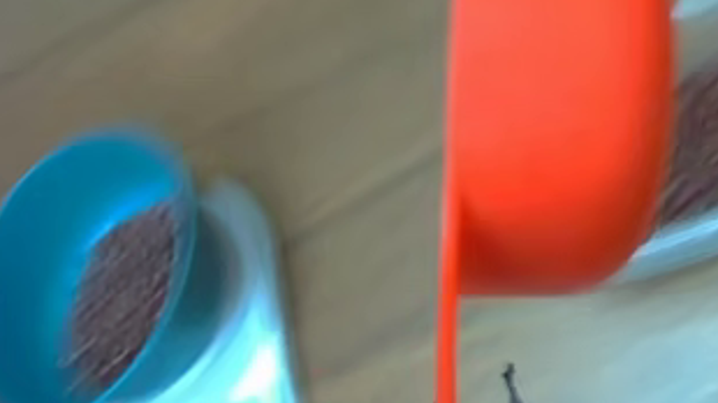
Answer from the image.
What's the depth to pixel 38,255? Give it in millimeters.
The depth is 512 mm.
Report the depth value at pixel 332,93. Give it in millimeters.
About 537 mm from the camera.
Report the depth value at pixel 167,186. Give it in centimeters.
50.3 cm.
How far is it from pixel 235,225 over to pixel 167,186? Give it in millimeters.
My estimate is 51 mm.
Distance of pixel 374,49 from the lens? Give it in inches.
Roughly 20.9 in.
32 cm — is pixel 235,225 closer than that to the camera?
no
